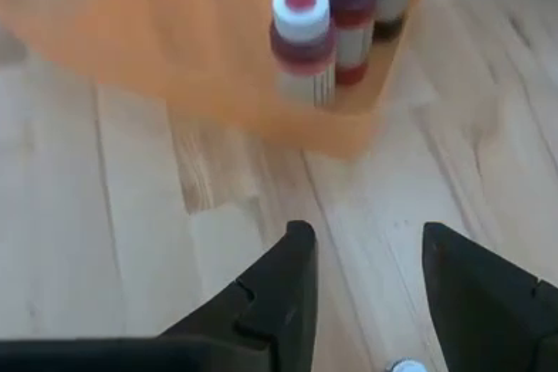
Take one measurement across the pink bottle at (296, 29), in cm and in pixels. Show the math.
Physical span ≈ 3.2 cm
Edges: (270, 29), (334, 29)
Span in the image = 334 − 270 = 64 px
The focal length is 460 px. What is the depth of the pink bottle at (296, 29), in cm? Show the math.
Distance from the camera = focal length × physical span ÷ span in the image = 460 × 3.2 ÷ 64 = 23.0 cm
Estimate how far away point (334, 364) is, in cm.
24.1
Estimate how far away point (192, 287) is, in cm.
25.7
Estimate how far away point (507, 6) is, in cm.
34.1
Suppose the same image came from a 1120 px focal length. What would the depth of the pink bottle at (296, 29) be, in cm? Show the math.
Distance from the camera = focal length × physical span ÷ span in the image = 1120 × 3.2 ÷ 64 = 56.0 cm
